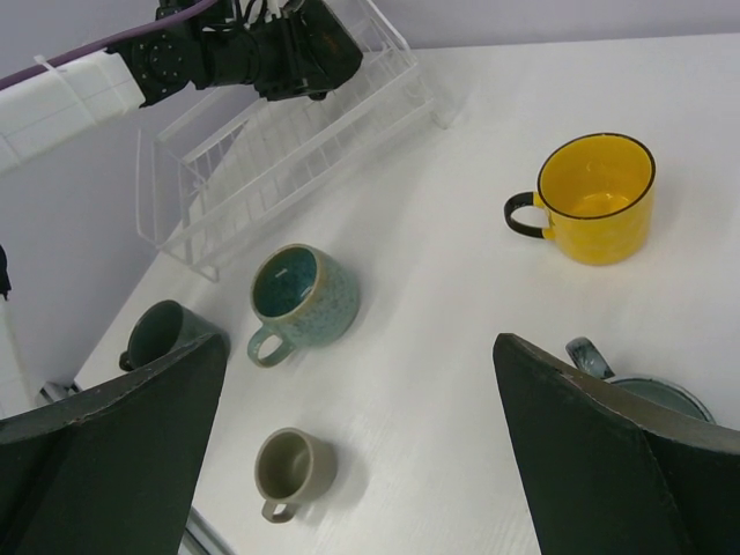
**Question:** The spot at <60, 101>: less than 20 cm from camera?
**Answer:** no

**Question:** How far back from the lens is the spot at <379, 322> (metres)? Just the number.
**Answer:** 0.503

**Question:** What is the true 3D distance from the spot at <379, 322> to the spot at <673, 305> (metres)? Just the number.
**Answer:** 0.276

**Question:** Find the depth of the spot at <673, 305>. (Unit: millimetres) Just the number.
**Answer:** 375

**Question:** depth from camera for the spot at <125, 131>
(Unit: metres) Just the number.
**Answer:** 0.743

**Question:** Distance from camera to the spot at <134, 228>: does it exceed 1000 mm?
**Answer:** no

